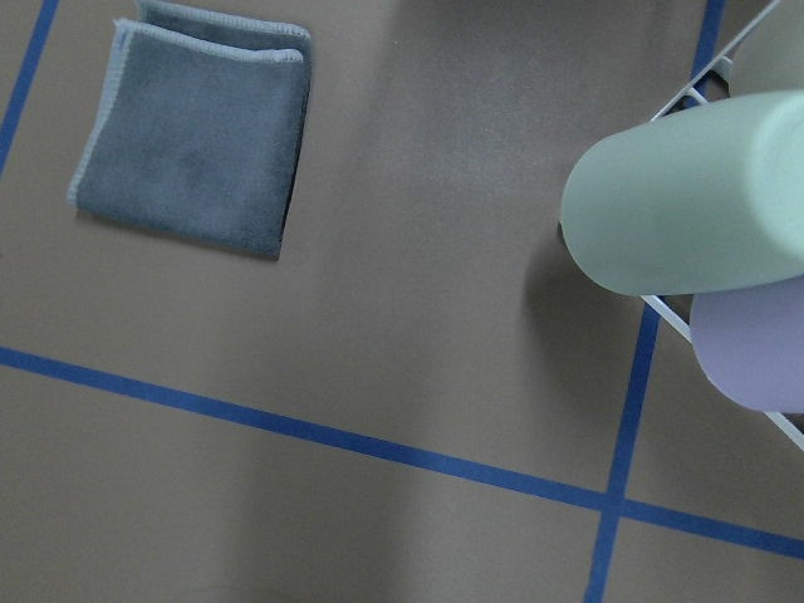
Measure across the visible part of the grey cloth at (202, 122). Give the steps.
True span: about 12.4 cm
Edges: (101, 99), (299, 145)
Span in pixels = sqrt((299 - 101)^2 + (145 - 99)^2) = 203 px
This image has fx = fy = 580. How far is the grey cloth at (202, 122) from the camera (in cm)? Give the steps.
Distance = focal length * true span / span in pixels = 580 * 12.4 / 203 = 35.4 cm
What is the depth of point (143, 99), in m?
0.341
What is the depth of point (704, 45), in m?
0.341
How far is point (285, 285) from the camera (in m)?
0.336
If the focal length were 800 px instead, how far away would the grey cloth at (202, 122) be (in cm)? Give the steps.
Distance = focal length * true span / span in pixels = 800 * 12.4 / 203 = 48.9 cm
